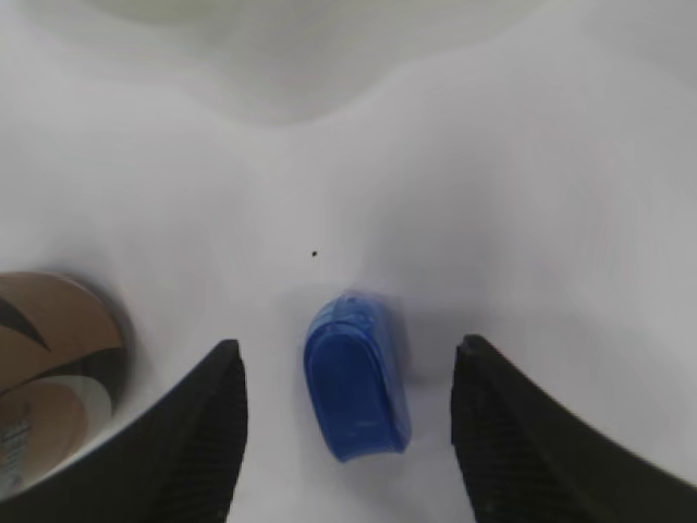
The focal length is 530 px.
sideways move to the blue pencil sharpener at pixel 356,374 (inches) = right by 0.1
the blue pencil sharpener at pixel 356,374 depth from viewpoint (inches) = 4.8
